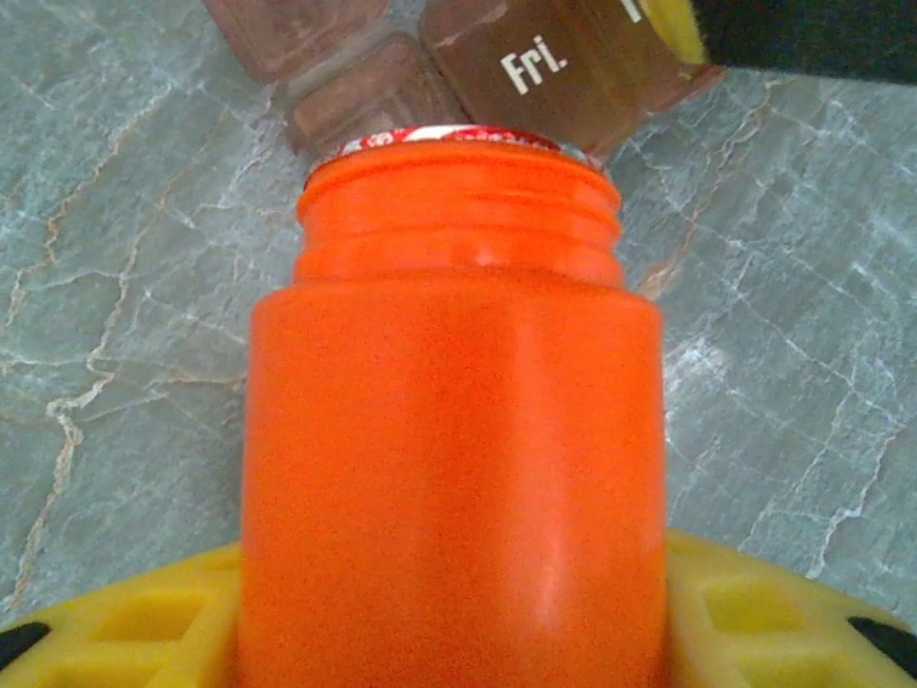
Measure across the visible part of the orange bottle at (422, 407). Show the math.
Real span ≈ 4.8 cm
Edge pixels: (248, 407), (661, 407)
Apparent span = 661 - 248 = 413 px
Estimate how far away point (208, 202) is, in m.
0.113
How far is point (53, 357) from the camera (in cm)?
11.1
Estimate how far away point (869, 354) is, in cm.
14.6
